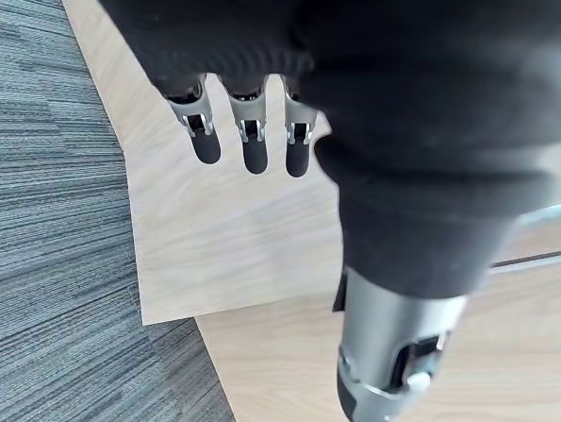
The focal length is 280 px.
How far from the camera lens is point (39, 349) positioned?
495 millimetres

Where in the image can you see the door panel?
(223, 234)

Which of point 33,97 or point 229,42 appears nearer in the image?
point 229,42

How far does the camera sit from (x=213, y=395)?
2.290 feet

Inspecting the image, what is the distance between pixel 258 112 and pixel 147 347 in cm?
64.6

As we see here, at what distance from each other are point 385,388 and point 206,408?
2.538 ft

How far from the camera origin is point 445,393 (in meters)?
0.406

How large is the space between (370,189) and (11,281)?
2.193ft

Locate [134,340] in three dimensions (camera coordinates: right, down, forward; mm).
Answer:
(-311, 276, 608)

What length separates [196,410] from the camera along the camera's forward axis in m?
0.654

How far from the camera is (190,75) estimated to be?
8.8cm

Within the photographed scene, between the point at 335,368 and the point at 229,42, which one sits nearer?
the point at 229,42

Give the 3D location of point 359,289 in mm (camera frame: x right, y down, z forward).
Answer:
(15, 15, 54)

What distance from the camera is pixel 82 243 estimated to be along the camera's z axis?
59.6 centimetres

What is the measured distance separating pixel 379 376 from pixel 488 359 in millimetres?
429

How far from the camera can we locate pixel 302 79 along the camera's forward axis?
2.81 inches

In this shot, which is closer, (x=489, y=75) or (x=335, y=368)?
(x=489, y=75)

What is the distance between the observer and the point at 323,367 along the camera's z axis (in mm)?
513
